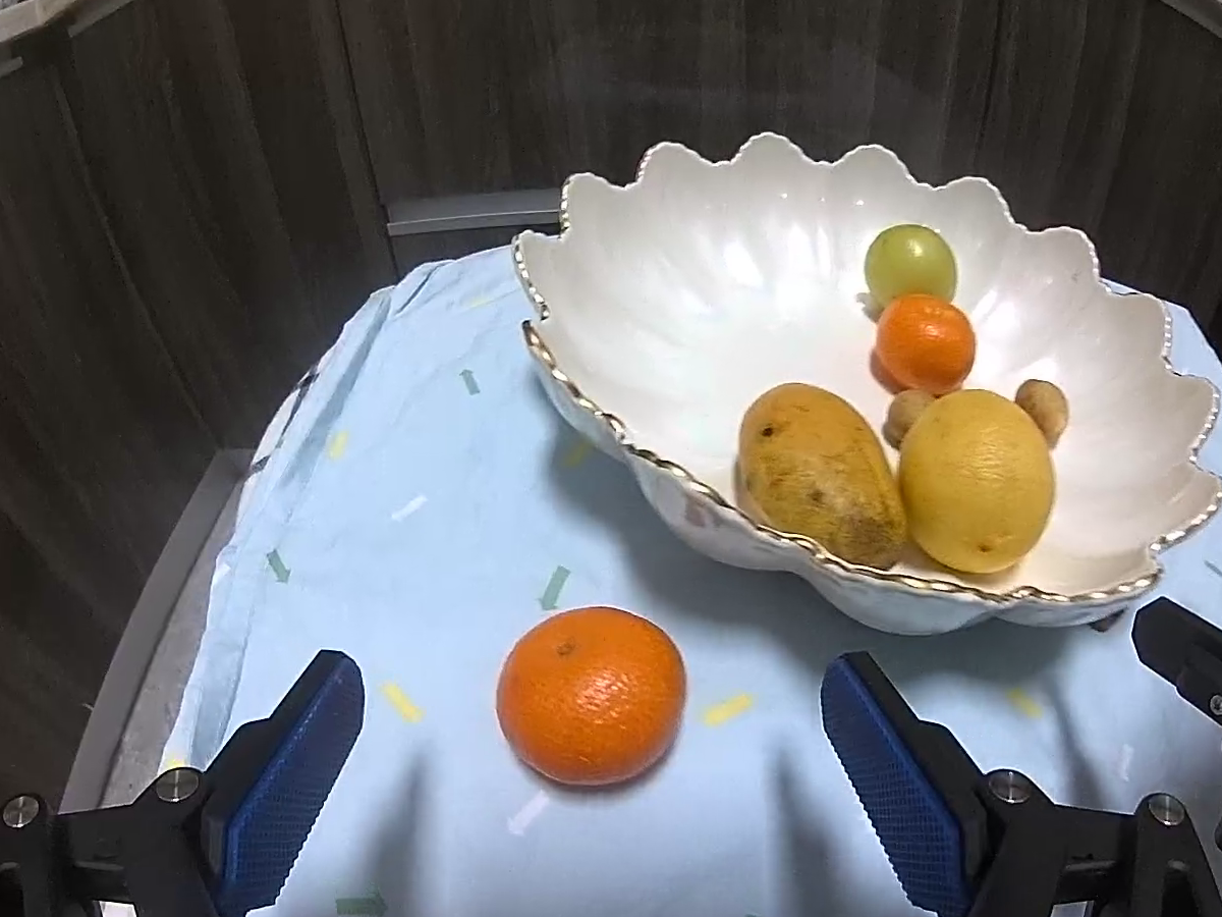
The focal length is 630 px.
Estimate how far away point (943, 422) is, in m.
0.167
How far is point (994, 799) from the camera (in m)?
0.063
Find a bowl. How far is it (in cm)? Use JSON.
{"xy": [697, 287], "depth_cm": 28.5}
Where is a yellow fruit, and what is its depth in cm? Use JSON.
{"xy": [974, 471], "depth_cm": 15.4}
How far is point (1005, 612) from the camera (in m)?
0.125
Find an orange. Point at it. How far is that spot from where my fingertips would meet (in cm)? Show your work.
Where the fingertips would meet: at (590, 650), depth ≈ 13.1 cm
Orange: at (595, 687), depth ≈ 13.6 cm
Forward = object depth − fingertip depth = 13.6 − 13.1 = 0.5 cm
Right of the fingertips ≈ 0.1 cm
Down from the fingertips ≈ 1.0 cm
Straight-line distance = √(forward² + right² + down²) = √(0.5² + 0.1² + 1.0²) = 1.1 cm
